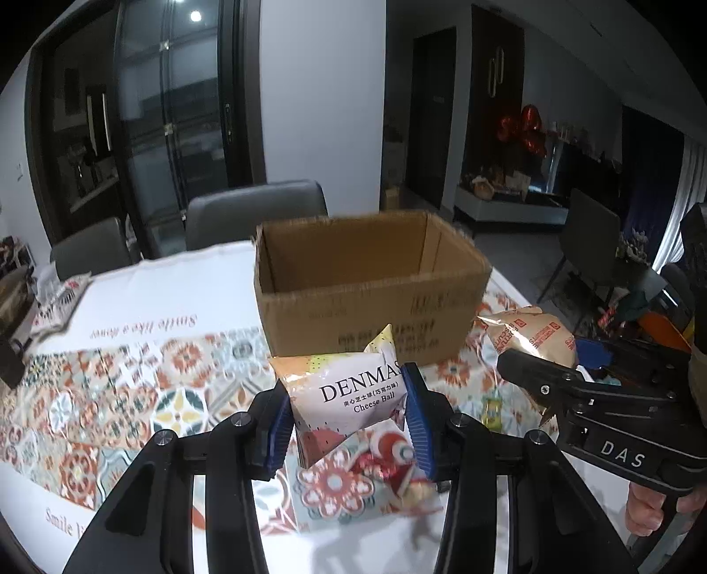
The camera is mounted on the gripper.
- distance from camera to the surface at (410, 209): 107 inches
- cardboard box position in the image: (371, 300)
- the worktop at pixel (146, 287) camera depth: 19 inches
